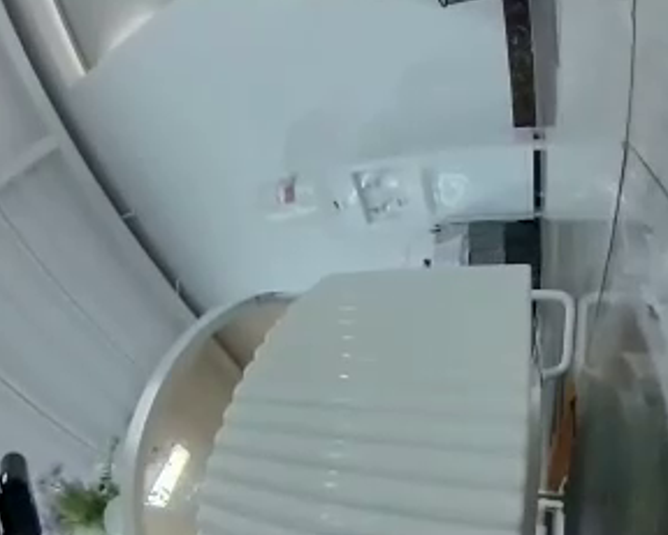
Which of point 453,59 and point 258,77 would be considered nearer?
point 453,59

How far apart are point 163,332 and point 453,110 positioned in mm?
2330

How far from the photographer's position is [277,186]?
62.43 inches

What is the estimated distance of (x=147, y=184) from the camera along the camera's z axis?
213.9 cm

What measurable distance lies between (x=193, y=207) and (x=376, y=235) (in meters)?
1.083

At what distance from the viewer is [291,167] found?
1725 millimetres

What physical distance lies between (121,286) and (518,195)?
7.885ft

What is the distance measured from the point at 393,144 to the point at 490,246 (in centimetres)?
60.2

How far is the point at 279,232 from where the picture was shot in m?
1.963

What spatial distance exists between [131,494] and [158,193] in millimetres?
2123

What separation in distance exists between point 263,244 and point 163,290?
938mm

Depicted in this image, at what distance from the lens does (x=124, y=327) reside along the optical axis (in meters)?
2.329

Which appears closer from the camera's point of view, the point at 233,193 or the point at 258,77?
the point at 258,77

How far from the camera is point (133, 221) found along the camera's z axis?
2.363m

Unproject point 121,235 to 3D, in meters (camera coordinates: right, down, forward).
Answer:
(-1.365, -0.263, 2.297)

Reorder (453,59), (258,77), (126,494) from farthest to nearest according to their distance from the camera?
(258,77) → (453,59) → (126,494)

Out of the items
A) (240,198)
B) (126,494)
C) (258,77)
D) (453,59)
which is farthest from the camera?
(240,198)

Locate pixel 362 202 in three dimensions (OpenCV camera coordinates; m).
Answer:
(0.106, -0.251, 1.403)

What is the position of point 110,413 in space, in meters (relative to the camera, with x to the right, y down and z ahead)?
(-1.536, 0.847, 2.127)

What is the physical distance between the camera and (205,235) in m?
2.197

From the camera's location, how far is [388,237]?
1.706 m

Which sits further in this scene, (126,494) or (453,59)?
(453,59)

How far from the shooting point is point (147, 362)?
242.1 centimetres
